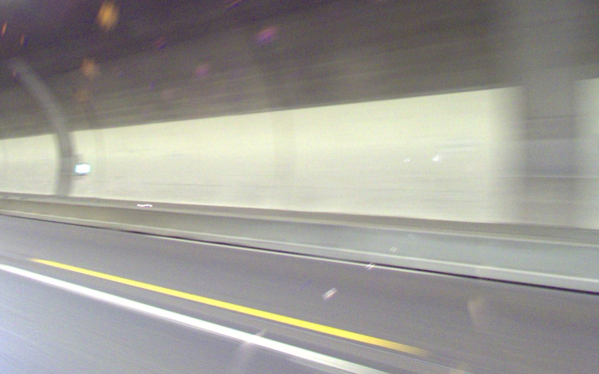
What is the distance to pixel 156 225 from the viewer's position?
1012 centimetres

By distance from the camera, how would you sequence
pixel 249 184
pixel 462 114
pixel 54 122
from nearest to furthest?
pixel 462 114 → pixel 249 184 → pixel 54 122

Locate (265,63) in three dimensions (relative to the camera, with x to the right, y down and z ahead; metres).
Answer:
(-1.00, -3.55, 14.14)

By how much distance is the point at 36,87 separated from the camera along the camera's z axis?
20735 millimetres

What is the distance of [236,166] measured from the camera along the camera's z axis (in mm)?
15922

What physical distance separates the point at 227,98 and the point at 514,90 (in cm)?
823

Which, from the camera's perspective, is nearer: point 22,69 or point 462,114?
point 462,114

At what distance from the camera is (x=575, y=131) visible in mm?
10896

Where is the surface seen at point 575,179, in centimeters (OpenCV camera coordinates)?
(560, -17, 1088)

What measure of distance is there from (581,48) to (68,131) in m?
19.9

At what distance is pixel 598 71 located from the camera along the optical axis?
34.3ft

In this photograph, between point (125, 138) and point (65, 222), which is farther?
point (125, 138)

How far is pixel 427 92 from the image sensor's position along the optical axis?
40.2 feet

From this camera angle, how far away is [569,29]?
10.3 metres

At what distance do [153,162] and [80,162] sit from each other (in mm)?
5394

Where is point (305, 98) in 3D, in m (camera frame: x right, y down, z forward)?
(0.15, -2.50, 14.09)

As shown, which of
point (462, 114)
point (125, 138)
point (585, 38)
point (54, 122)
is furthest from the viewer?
point (54, 122)

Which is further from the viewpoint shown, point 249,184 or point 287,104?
point 249,184

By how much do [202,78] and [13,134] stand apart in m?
15.5

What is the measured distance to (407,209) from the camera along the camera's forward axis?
12.6 meters

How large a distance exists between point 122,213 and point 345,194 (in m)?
6.02

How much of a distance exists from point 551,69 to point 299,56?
19.5ft

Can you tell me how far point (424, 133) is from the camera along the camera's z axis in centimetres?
1255
